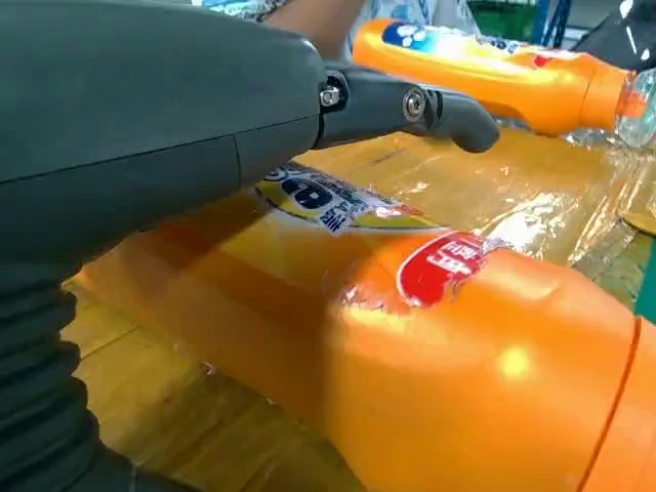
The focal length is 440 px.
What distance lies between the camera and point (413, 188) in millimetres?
299

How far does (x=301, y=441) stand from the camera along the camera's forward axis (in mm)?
154

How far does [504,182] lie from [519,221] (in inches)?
2.08

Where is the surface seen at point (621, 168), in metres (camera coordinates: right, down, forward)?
(0.224, -0.059, 0.311)

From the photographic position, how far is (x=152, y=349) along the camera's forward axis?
0.19 metres

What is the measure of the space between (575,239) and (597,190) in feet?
0.23

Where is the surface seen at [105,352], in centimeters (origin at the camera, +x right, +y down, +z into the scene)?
(-9.2, 4.4, 19.3)

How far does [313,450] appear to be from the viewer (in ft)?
0.50

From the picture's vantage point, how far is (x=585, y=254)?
233 millimetres

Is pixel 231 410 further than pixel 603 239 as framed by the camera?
No

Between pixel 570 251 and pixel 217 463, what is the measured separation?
0.21 m

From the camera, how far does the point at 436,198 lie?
0.29 meters

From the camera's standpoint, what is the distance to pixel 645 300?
0.20 m

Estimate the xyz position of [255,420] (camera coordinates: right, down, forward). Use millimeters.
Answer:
(-26, 63, 162)

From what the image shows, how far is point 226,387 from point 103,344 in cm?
6.1

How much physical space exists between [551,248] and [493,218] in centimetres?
4.1

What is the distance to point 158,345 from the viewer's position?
19.4 centimetres

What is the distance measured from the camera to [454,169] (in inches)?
12.63

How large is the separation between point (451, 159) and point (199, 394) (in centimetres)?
24.9
